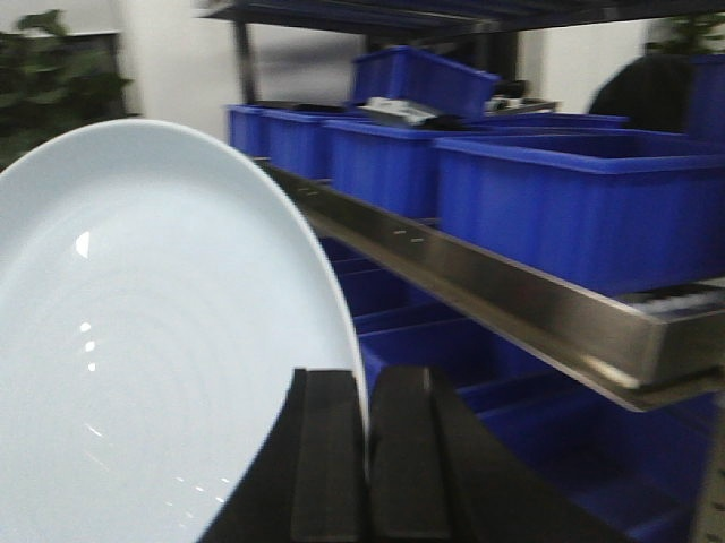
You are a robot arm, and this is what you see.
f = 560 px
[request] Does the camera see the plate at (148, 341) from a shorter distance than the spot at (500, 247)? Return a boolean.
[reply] True
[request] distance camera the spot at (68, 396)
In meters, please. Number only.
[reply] 0.18
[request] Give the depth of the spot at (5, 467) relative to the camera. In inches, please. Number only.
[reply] 8
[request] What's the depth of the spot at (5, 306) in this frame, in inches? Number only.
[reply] 8
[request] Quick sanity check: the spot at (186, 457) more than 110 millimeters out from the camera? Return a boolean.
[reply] True
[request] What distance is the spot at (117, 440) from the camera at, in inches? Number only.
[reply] 7
